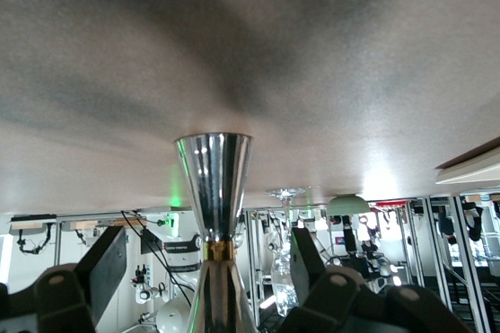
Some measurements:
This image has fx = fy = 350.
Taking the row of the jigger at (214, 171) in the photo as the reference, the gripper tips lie below it.
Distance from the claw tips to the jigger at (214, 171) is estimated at 4.1 centimetres.
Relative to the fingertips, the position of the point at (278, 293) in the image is lower.
